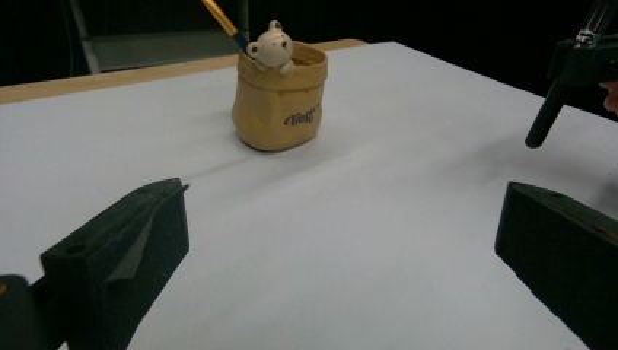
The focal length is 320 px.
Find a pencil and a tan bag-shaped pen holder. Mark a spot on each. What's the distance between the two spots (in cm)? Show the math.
Pencil: pixel (222, 18), depth: about 23.6 cm
Tan bag-shaped pen holder: pixel (277, 102), depth: about 25.5 cm
Offset in the image plane: about 7.2 cm
Depth offset = 25.5 - 23.6 = 1.9 cm
Distance = sqrt(offset in the image plane^2 + depth offset^2) = sqrt(7.2^2 + 1.9^2) = 7.4 cm
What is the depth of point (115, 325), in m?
0.059
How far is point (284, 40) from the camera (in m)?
0.226
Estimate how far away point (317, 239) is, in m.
0.213
